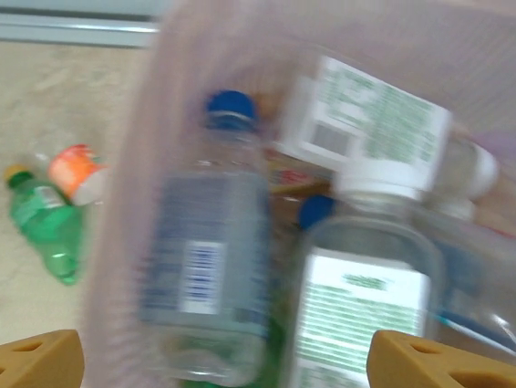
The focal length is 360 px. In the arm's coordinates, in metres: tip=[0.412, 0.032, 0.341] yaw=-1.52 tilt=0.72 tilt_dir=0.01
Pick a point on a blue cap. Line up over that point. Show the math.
Blue cap: at (231, 105)
Spot straight below the gripper: (220, 333)
Offset right in the image ≈ 0.006 m
Offset up in the image ≈ 0.127 m
Image right, in the arm's axes = (cos(yaw), sin(yaw)) = (cos(-1.52), sin(-1.52)) = (0.051, -0.999)
Image up, in the arm's axes = (-sin(yaw), cos(yaw)) = (0.999, 0.051)
Move = offset right × image right + offset up × image up = 0.006 × (0.051, -0.999) + 0.127 × (0.999, 0.051) = (0.127, 0.000) m
Goal = tip + move = (0.412, 0.032) + (0.127, 0.000) = (0.539, 0.032) m
Length of the move = √(0.127² + 0.000²) = 0.127 m
Lined up before moving (within 0.02 m)? 0.127 ≥ 0.02, so no
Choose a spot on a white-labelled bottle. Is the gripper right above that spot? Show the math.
White-labelled bottle: at (356, 310)
Spot straight below the gripper: (220, 333)
Offset right in the image ≈ 0.062 m
Offset up in the image ≈ 0.009 m
Image right, in the arm's axes = (cos(yaw), sin(yaw)) = (cos(-1.52), sin(-1.52)) = (0.051, -0.999)
Image up, in the arm's axes = (-sin(yaw), cos(yaw)) = (0.999, 0.051)
Move = offset right × image right + offset up × image up = 0.062 × (0.051, -0.999) + 0.009 × (0.999, 0.051) = (0.012, -0.061) m
Goal = tip + move = (0.412, 0.032) + (0.012, -0.061) = (0.424, -0.029) m
Length of the move = √(0.012² + (-0.061)²) = 0.062 m
Lined up (within 0.02 m)? 0.062 ≥ 0.02, so no
